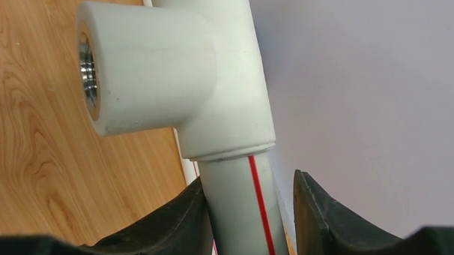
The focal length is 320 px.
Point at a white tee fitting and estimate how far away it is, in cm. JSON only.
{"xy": [172, 74], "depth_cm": 8.9}
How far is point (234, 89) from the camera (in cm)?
9.9
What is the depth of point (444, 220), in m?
0.459
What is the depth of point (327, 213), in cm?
9.4
